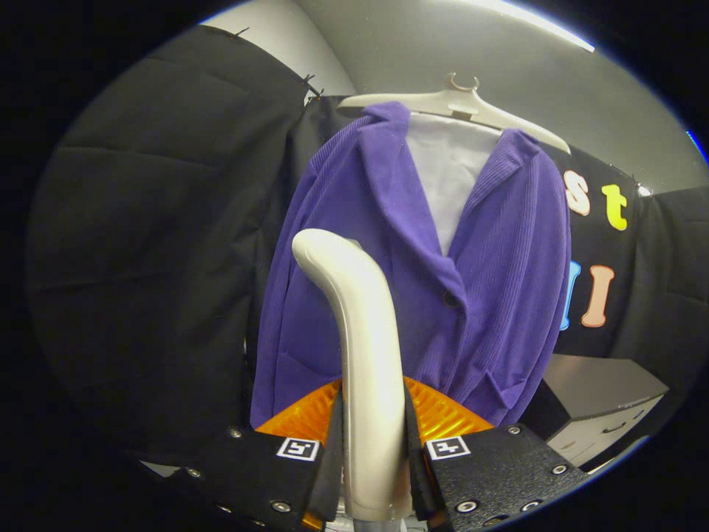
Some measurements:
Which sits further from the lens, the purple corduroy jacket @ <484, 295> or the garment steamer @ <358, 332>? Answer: The purple corduroy jacket.
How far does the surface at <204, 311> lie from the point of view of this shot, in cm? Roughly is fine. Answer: About 64 centimetres.
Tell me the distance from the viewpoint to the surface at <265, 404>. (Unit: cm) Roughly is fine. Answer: About 28 centimetres.
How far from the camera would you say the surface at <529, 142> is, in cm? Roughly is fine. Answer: About 20 centimetres.
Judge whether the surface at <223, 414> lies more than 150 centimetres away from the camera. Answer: No.
